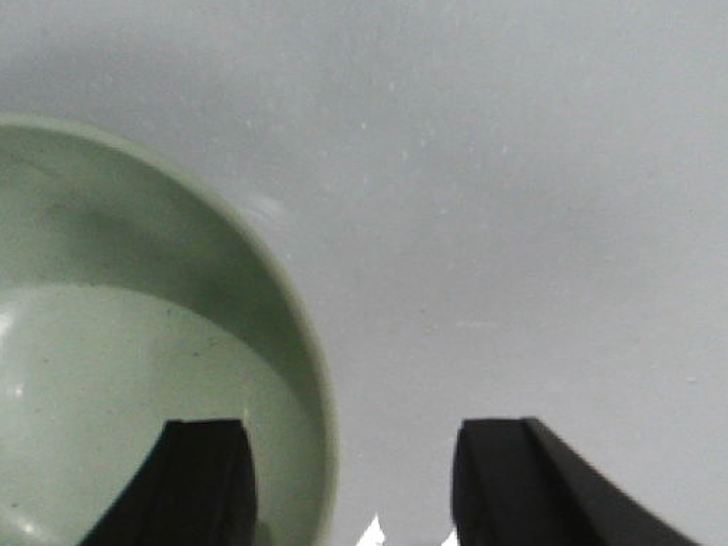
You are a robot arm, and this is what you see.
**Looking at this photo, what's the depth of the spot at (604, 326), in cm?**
The camera is 19.6 cm from the spot at (604, 326).

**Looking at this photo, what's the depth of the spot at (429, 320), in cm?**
The camera is 19.7 cm from the spot at (429, 320).

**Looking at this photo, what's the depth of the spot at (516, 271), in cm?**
The camera is 19.6 cm from the spot at (516, 271).

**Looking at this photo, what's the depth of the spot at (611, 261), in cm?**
The camera is 19.5 cm from the spot at (611, 261).

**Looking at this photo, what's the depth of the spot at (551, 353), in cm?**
The camera is 19.7 cm from the spot at (551, 353).

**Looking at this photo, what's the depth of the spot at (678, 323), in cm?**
The camera is 19.5 cm from the spot at (678, 323).

